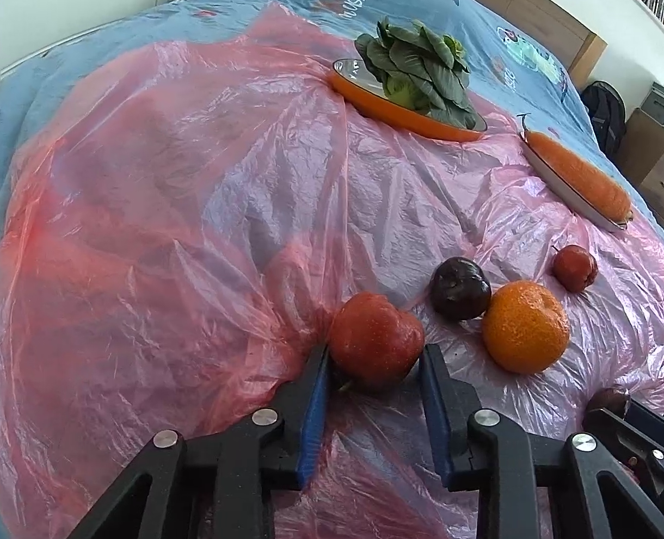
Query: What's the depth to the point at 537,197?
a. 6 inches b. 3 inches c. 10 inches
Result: c. 10 inches
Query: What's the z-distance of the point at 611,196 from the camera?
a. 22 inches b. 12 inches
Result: b. 12 inches
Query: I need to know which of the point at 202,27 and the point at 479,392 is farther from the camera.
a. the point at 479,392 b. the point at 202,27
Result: b. the point at 202,27
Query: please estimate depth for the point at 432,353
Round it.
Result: 4 inches
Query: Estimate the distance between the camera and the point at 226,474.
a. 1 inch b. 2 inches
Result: b. 2 inches
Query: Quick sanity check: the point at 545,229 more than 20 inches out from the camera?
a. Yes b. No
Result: b. No
